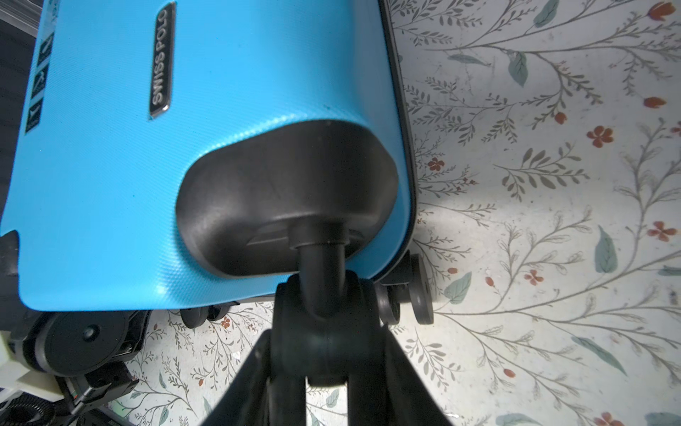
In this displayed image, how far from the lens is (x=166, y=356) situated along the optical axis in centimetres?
38.5

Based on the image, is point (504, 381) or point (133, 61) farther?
point (504, 381)

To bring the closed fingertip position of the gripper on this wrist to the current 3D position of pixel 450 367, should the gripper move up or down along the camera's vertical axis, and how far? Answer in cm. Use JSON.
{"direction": "down", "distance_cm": 8.9}

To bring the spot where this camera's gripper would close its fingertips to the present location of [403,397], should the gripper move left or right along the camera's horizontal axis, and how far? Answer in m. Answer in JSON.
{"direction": "right", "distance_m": 0.020}

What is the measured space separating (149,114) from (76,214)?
62 millimetres

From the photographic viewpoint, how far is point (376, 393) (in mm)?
69

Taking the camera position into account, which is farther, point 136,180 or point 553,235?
point 553,235

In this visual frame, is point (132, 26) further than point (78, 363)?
No

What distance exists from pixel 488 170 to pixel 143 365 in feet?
1.90

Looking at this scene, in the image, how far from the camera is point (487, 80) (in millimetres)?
243

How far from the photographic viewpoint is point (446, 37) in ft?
0.87

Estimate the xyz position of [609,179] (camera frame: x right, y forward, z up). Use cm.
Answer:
(23.1, 19.5, 2.2)

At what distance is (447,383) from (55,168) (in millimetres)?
325

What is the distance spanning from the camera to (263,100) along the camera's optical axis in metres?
0.07

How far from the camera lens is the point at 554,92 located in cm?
21.8

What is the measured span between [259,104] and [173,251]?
0.187 feet

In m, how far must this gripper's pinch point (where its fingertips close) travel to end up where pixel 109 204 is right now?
0.11

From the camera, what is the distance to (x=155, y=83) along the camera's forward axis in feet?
0.33

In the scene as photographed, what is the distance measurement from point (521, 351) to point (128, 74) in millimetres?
326

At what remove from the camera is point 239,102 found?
0.07 metres

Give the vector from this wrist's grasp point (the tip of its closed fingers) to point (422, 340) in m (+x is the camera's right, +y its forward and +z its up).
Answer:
(0.094, 0.141, -0.073)

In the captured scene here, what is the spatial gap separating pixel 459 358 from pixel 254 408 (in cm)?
22.9

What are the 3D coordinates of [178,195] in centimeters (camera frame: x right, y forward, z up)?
(-5.1, 8.1, 0.4)

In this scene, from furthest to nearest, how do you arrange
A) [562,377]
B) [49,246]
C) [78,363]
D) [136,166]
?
[78,363]
[562,377]
[49,246]
[136,166]

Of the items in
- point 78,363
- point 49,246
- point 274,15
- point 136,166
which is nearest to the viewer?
point 274,15

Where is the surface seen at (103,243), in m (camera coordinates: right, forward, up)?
(-0.095, 0.101, -0.014)

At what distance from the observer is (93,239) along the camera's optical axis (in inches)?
4.12
